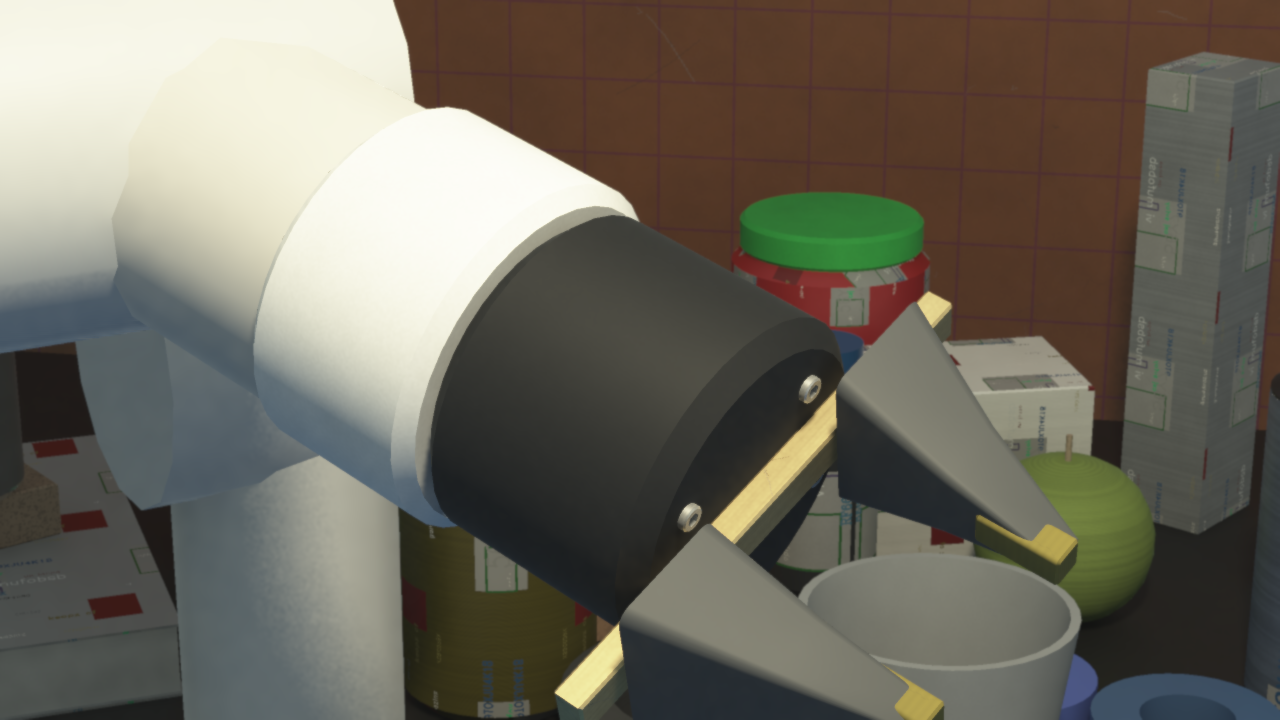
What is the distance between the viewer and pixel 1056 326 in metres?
1.25

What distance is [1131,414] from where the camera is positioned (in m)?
1.03

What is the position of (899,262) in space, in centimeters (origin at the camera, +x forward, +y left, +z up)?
(104.6, -11.0, 4.1)

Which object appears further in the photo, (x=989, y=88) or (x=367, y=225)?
(x=989, y=88)

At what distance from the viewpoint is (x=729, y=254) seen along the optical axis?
127.4 centimetres

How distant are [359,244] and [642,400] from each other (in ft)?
0.20

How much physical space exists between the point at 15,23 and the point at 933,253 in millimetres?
840

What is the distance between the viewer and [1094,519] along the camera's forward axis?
908mm

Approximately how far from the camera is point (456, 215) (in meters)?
0.43

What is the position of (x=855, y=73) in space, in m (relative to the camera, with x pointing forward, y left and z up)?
(1.232, -0.108, 0.143)

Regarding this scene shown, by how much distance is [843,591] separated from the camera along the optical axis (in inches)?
30.24

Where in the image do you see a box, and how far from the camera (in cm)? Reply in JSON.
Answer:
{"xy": [1201, 285], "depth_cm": 99.4}

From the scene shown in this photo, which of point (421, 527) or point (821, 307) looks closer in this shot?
point (421, 527)

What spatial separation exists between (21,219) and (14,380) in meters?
0.48

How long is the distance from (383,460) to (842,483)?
0.271ft

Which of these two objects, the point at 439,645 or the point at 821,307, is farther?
the point at 821,307

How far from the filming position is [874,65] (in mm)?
1229

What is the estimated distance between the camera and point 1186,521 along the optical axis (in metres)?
1.03
